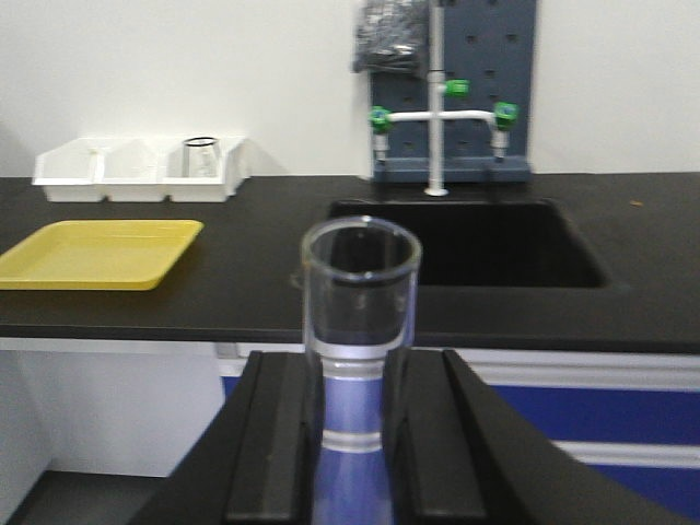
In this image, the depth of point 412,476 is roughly 0.086 m.
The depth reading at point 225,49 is 1.367 m.
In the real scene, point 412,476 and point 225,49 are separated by 1.423 m, point to point.
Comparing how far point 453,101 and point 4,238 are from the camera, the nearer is point 4,238.
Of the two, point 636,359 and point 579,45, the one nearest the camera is point 636,359.
